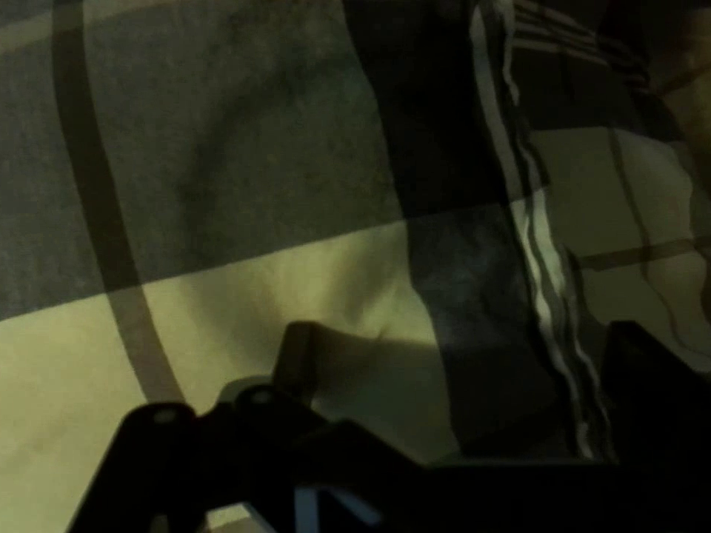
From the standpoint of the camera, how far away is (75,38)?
0.519 feet

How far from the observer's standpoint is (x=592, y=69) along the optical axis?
352 mm

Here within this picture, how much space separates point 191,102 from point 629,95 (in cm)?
32.8

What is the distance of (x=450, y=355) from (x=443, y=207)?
0.046 meters

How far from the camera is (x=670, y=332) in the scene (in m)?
0.291

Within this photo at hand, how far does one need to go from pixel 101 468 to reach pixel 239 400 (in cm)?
2.9

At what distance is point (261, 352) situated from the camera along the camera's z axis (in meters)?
0.161

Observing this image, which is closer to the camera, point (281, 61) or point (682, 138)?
point (281, 61)

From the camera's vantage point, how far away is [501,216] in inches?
6.81

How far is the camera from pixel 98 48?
158mm

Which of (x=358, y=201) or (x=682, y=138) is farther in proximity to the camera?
(x=682, y=138)

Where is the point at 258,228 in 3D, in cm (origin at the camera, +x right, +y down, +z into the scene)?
(-2.9, -1.1, 16.2)

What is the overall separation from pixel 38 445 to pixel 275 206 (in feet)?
0.323

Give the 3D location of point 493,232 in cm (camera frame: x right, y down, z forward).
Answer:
(4.4, -1.1, 17.1)

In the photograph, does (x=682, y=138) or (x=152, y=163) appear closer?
(x=152, y=163)

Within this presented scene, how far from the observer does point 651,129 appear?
0.368 m

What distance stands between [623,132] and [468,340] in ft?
0.777

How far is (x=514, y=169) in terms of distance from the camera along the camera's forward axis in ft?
0.575

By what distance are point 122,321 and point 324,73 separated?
95 millimetres

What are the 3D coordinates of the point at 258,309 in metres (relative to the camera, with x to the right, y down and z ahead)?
(-0.029, 0.013, 0.162)

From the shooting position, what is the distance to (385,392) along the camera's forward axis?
0.527ft
